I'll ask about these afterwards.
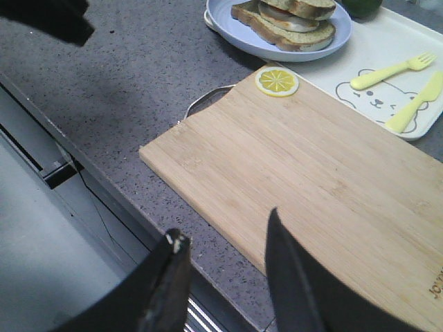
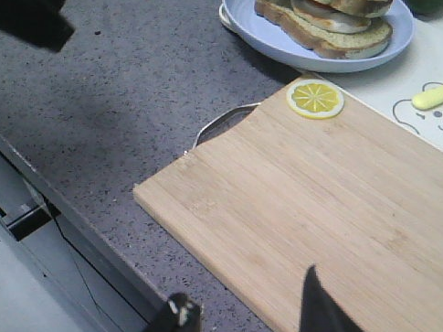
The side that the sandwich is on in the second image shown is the right.
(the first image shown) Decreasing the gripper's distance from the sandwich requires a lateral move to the right.
